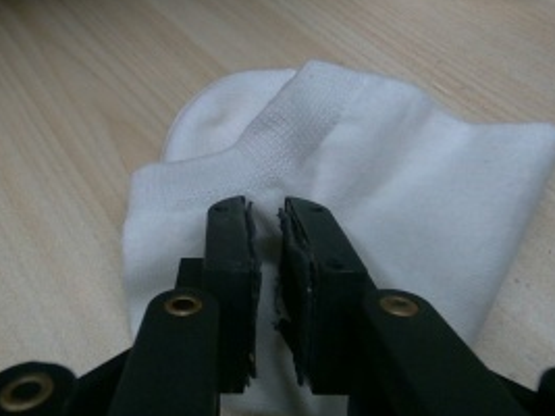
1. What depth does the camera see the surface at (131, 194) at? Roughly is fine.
0.11 m.
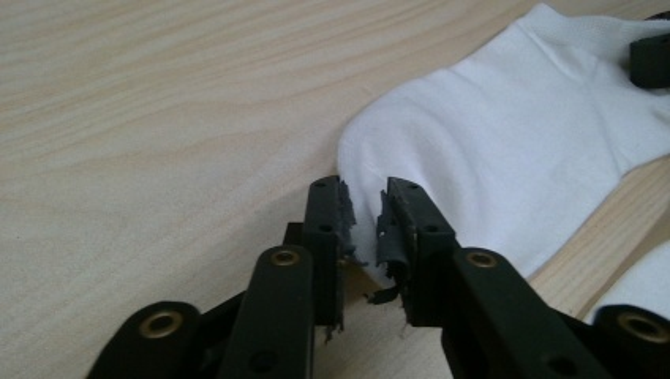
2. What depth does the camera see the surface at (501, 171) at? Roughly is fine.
0.13 m.
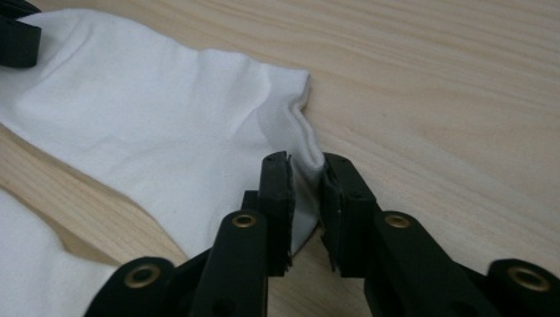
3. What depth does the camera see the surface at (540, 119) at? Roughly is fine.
0.12 m.
